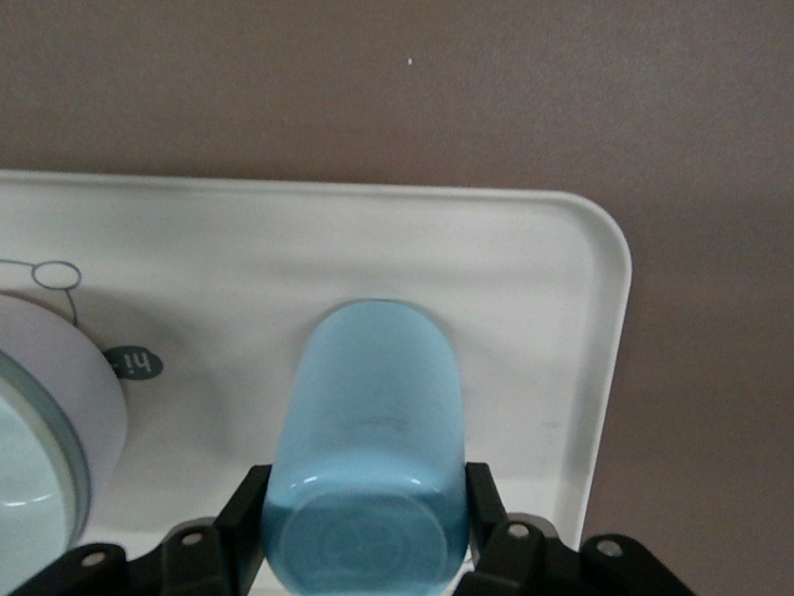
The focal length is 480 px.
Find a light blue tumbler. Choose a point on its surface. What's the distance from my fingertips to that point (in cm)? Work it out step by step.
Where the fingertips would meet: pixel (370, 485), depth ≈ 16.4 cm
Light blue tumbler: pixel (365, 515), depth ≈ 12.2 cm
Forward = object depth − fingertip depth = 12.2 − 16.4 = -4.2 cm
Right of the fingertips ≈ 0.1 cm
Down from the fingertips ≈ -0.8 cm
Distance = √(forward² + right² + down²) = √((-4.2)² + 0.1² + (-0.8)²) = 4.3 cm
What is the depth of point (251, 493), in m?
0.137
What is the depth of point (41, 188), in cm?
17.9
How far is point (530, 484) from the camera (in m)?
0.224
